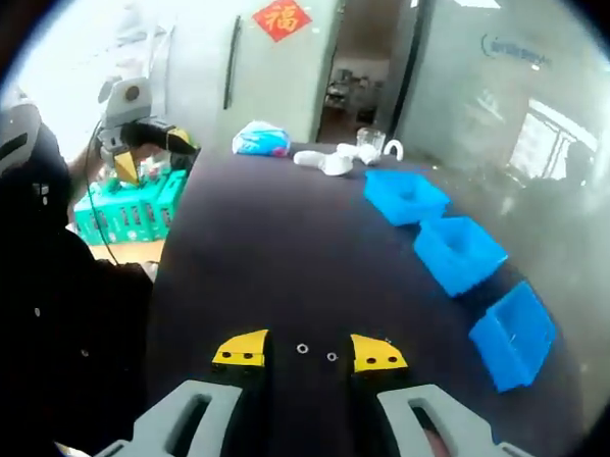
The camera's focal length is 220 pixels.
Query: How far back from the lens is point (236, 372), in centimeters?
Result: Roughly 6.6 cm.
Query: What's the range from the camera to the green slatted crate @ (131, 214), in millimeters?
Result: I'd estimate 1015 mm.
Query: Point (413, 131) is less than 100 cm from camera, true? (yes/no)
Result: Yes
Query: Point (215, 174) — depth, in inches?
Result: I'd say 16.2 in.
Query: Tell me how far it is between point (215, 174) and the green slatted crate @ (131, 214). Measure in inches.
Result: Close to 42.3 in.
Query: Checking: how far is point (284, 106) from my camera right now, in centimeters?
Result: Point (284, 106) sits about 148.1 cm away.
